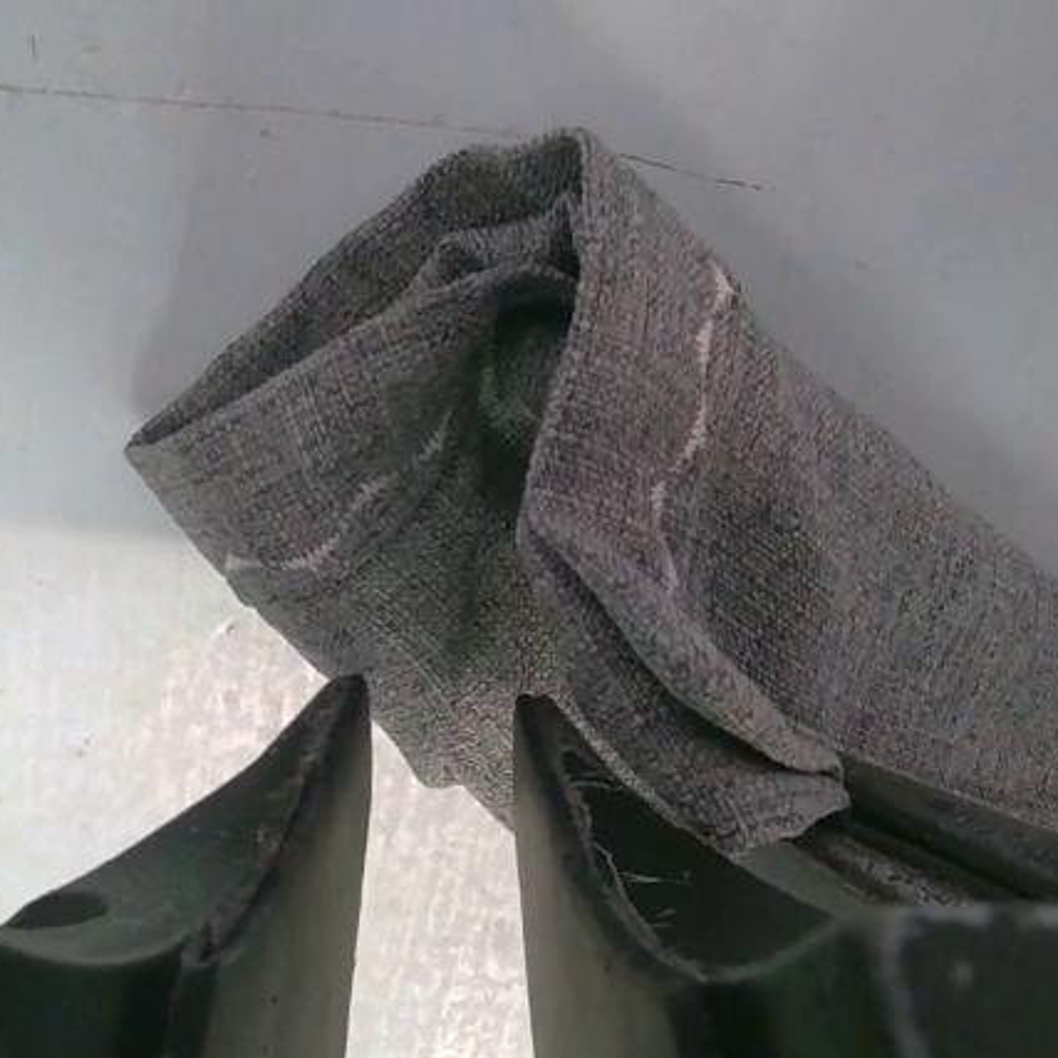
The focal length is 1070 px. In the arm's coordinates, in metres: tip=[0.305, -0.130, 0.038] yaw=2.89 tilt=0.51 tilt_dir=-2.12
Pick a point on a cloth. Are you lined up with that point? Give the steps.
Cloth: pixel (382, 479)
Going straight down, the gripper lands at: (428, 709)
Gap right in the picture ≈ -0.006 m
Gap up in the picture ≈ 0.036 m
Picture right, in the arm's axes = (cos(yaw), sin(yaw)) = (cos(2.89), sin(2.89)) = (-0.969, 0.249)
Picture up, in the arm's axes = (-sin(yaw), cos(yaw)) = (-0.249, -0.969)
Move = gap right · picture right + gap up · picture up = -0.006 · (-0.969, 0.249) + 0.036 · (-0.249, -0.969) = (-0.003, -0.036) m
Goal = tip + move = (0.305, -0.130) + (-0.003, -0.036) = (0.302, -0.166) m
Length of the move = √((-0.003)² + (-0.036)²) = 0.036 m
Lined up (within 0.02 m)? 0.036 ≥ 0.02, so no
